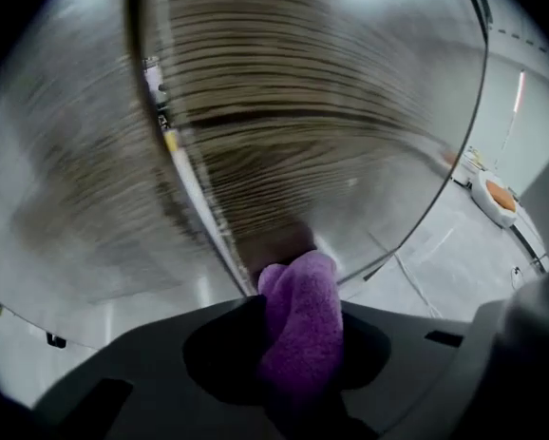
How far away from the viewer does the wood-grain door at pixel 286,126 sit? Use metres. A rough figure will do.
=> The depth is 0.05 m.
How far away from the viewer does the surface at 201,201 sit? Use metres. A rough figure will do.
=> The depth is 0.05 m.
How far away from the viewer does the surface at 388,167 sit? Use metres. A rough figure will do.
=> The depth is 0.08 m.
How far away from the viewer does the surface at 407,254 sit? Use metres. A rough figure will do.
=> The depth is 0.50 m.
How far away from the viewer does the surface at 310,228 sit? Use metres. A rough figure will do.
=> The depth is 0.09 m.
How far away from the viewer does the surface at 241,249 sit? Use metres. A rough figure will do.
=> The depth is 0.08 m.
